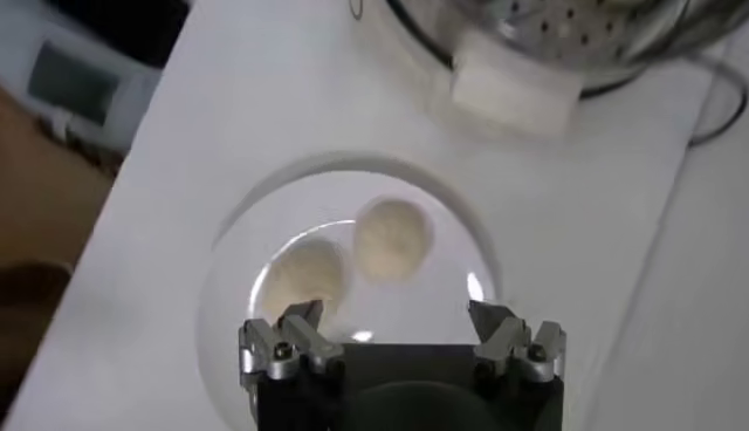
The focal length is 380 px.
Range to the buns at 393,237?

Approximately 387 mm.

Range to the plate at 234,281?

Approximately 370 mm.

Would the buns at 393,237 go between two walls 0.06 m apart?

no

